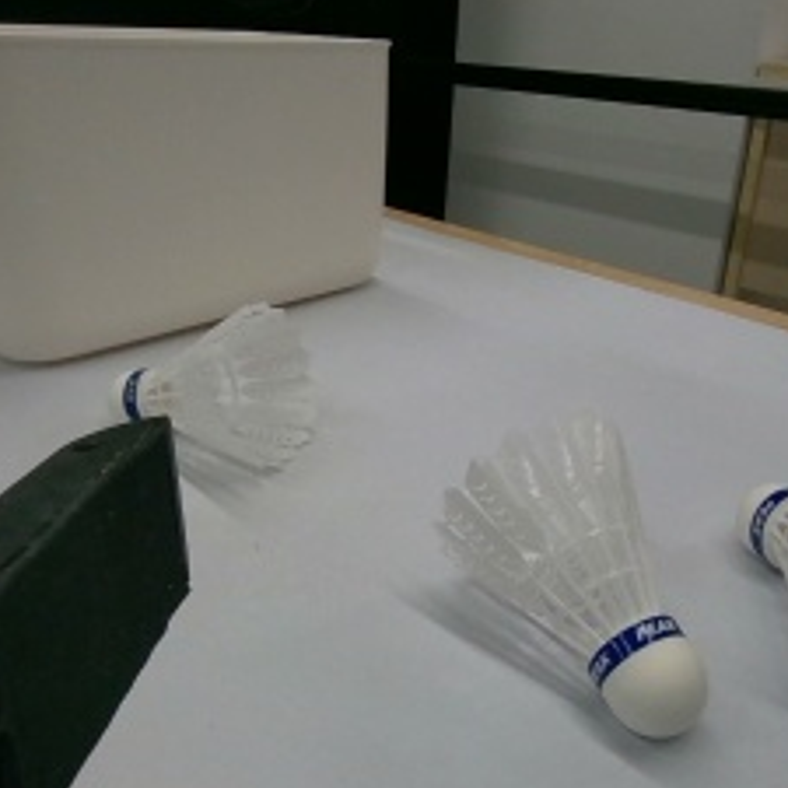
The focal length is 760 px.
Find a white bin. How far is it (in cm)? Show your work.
Pixel: (131, 169)
Endpoints: (98, 347), (109, 29)
Size in the image = √((109 - 98)² + (347 - 29)²) = 318 px
Real size ≈ 14.6 cm
Distance = focal length · real size / size in the image = 760 · 14.6 / 318 = 34.9 cm
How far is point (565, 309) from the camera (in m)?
0.479
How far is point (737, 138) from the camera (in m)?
1.427
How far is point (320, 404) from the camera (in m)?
0.345
